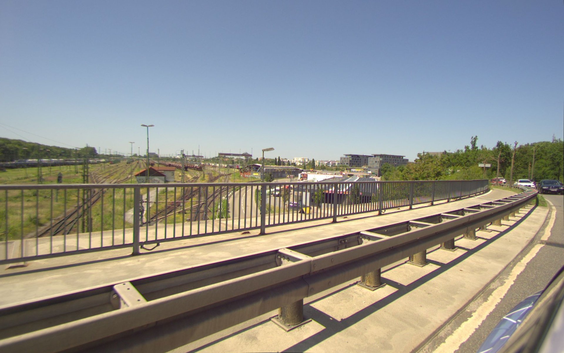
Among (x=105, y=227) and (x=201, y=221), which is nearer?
(x=105, y=227)

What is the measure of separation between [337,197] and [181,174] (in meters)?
49.4

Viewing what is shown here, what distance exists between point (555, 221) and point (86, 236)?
37.6 m

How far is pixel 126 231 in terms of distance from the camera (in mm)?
38599

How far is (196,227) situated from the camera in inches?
1691

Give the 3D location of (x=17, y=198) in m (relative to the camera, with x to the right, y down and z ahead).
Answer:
(-53.57, 5.03, 59.98)

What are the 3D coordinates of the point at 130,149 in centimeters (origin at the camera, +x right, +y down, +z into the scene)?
(-3067, -472, 6072)

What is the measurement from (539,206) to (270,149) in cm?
1414

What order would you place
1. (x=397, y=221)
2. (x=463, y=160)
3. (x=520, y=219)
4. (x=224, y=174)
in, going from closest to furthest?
(x=397, y=221) → (x=520, y=219) → (x=463, y=160) → (x=224, y=174)

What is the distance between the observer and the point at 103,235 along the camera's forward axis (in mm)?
36552

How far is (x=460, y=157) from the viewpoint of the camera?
63751 mm

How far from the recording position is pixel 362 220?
7606 millimetres

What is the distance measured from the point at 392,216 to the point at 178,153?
48403 mm

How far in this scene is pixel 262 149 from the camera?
18.7 m

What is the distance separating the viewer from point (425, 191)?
37.5 feet

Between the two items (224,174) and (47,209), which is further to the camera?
(224,174)

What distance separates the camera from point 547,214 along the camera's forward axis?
35.4 ft

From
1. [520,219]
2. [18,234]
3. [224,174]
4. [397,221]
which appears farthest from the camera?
[224,174]

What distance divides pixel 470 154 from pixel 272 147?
60176 millimetres

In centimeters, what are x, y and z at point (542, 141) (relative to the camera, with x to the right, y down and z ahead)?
(6970, -815, 7699)

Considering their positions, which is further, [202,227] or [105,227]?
[202,227]

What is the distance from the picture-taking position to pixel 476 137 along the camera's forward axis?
62.8 m

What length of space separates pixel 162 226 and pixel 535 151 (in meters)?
93.1
